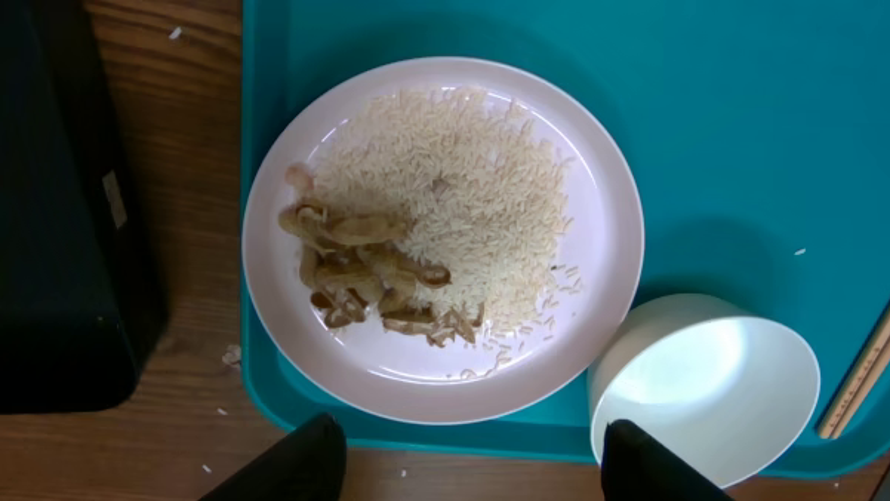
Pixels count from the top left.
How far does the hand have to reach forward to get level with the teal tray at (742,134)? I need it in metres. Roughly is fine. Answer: 0.17m.
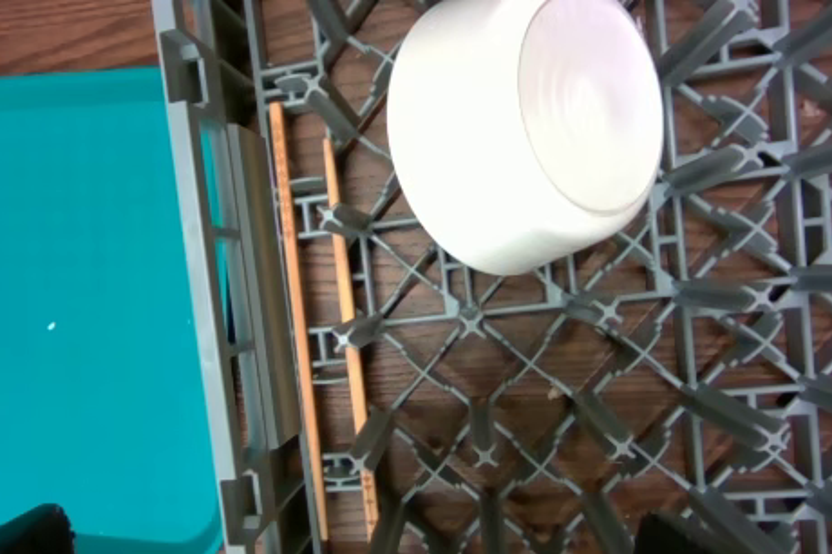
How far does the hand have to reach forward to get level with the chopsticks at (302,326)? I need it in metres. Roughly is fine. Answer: 0.22m.
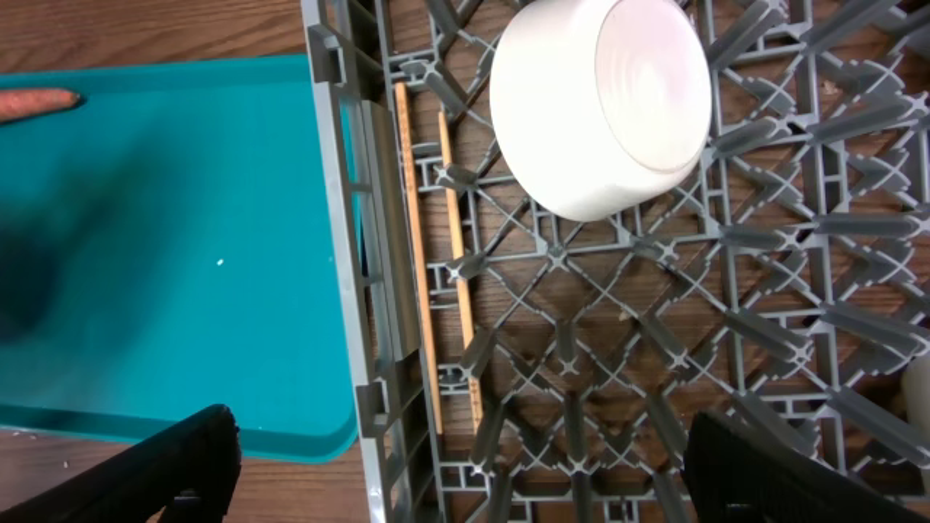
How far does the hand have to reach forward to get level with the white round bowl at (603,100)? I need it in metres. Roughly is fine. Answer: 0.14m.
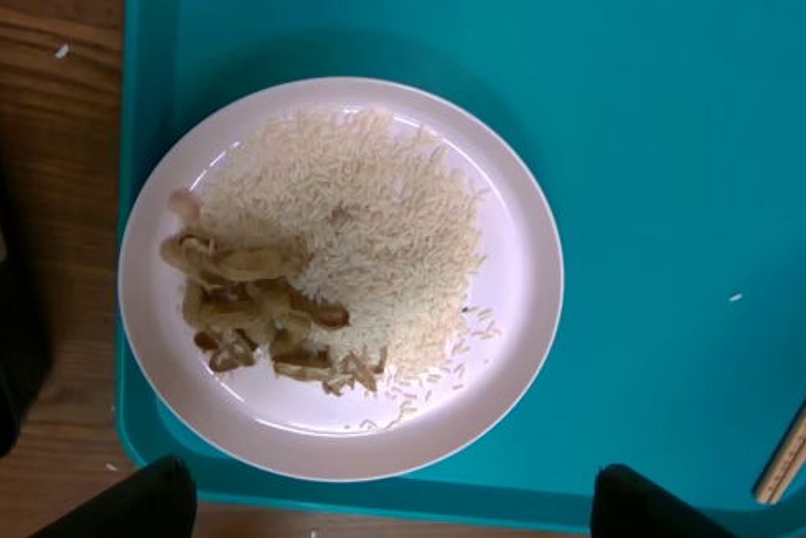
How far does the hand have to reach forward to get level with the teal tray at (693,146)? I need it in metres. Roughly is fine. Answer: 0.17m.
